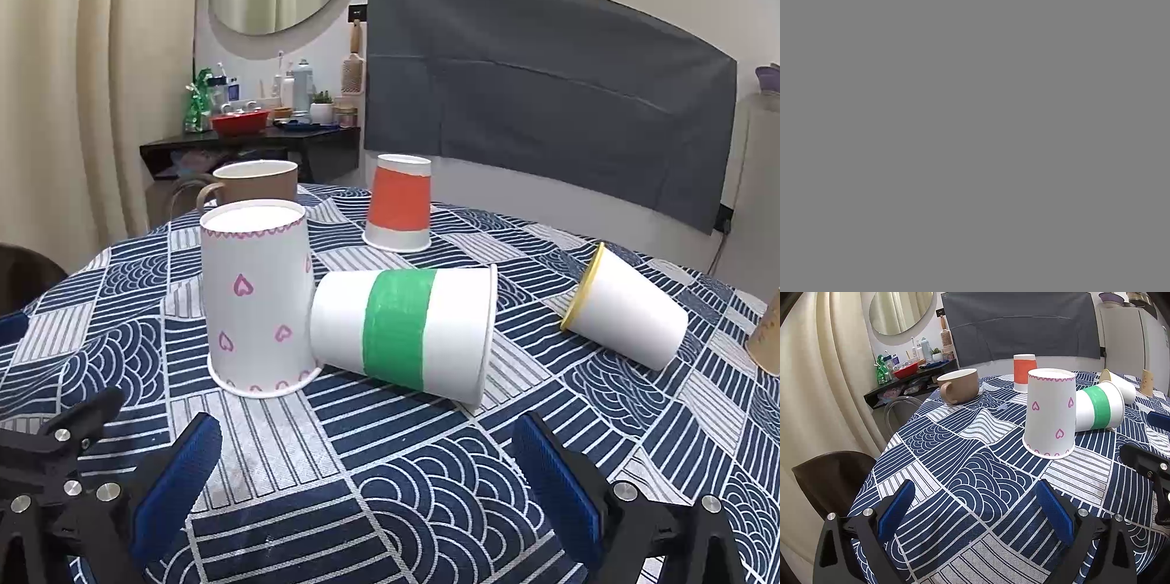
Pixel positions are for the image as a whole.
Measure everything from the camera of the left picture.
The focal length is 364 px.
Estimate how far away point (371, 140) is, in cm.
99.4
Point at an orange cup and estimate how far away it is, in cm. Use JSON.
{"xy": [400, 203], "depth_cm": 33.5}
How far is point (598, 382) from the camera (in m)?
0.203
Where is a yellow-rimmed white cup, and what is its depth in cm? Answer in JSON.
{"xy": [628, 306], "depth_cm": 19.8}
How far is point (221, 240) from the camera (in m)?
0.149
